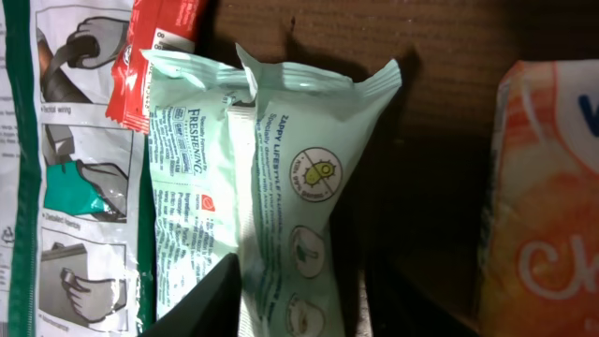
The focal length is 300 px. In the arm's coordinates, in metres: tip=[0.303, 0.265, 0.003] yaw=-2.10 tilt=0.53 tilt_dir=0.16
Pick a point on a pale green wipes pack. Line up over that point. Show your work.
Pale green wipes pack: pixel (248, 205)
Going straight down, the gripper lands at: (295, 278)
Error right in the picture ~ -0.010 m
Error up in the picture ~ 0.024 m
Picture right, in the arm's axes = (cos(yaw), sin(yaw)) = (cos(-2.10), sin(-2.10)) = (-0.505, -0.863)
Picture up, in the arm's axes = (-sin(yaw), cos(yaw)) = (0.863, -0.505)
Move = error right * picture right + error up * picture up = -0.010 * (-0.505, -0.863) + 0.024 * (0.863, -0.505) = (0.026, -0.003) m
Target = tip + move = (0.303, 0.265) + (0.026, -0.003) = (0.329, 0.262) m
Length of the move = sqrt(0.026**2 + (-0.003)**2) = 0.026 m
Already lined up (within 0.02 m)? 0.026 >= 0.02, so no
